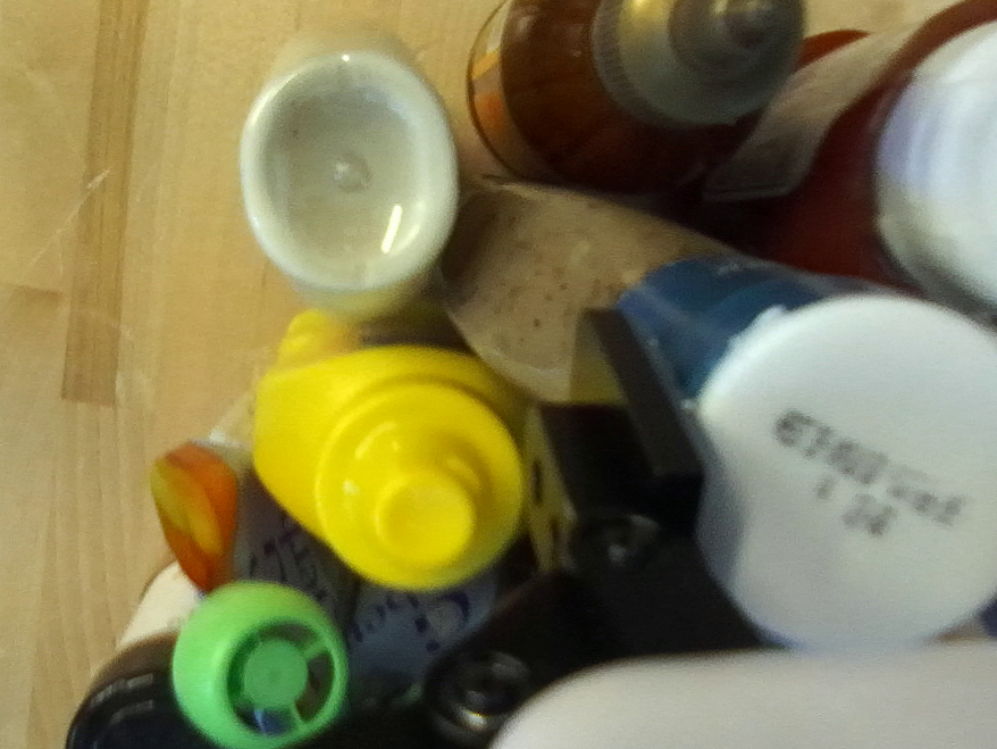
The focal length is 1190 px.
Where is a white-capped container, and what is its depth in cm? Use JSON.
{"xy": [346, 150], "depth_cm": 21.5}
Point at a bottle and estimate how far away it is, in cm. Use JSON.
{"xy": [635, 52], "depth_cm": 19.5}
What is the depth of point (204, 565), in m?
0.25
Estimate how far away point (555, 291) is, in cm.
21.5
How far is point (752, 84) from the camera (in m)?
0.19
